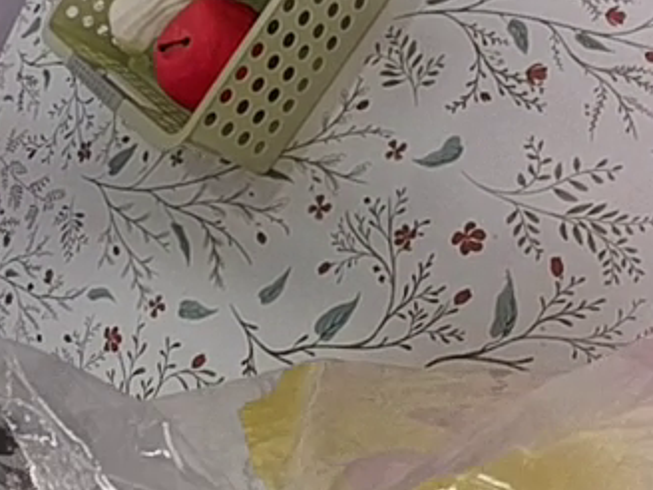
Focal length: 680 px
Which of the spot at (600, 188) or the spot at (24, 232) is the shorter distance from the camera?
the spot at (600, 188)

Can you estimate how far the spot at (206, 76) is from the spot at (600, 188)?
22.2 centimetres

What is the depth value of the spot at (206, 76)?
37.5 centimetres

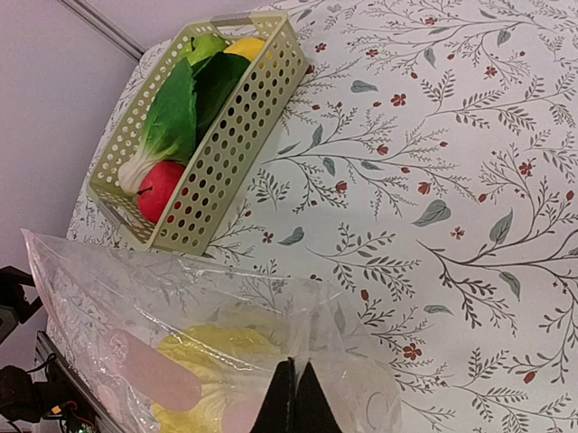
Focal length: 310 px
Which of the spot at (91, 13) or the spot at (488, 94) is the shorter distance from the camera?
the spot at (488, 94)

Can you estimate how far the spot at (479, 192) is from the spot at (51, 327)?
75.2 centimetres

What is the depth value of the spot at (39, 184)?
50.6 centimetres

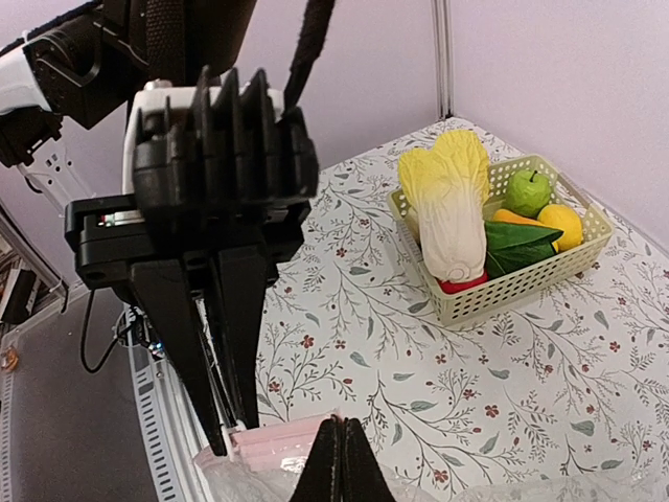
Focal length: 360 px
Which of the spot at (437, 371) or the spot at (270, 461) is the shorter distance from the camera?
the spot at (270, 461)

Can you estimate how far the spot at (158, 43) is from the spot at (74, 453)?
58.4 centimetres

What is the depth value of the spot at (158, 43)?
11.9 centimetres

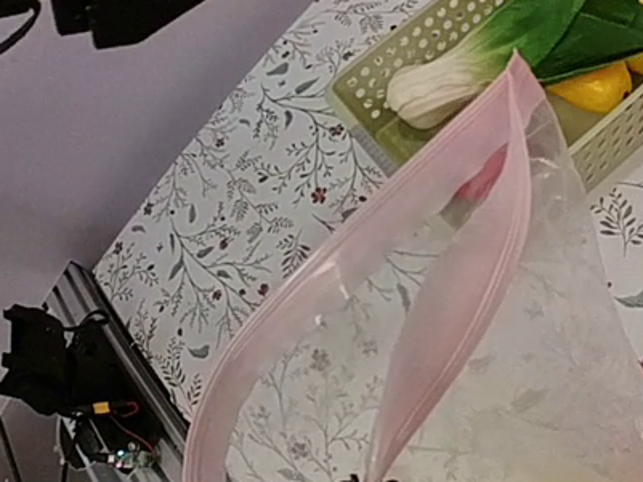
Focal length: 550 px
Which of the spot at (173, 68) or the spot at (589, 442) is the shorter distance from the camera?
the spot at (589, 442)

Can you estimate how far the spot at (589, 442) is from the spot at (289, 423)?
23.9 centimetres

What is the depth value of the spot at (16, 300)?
66.8 centimetres

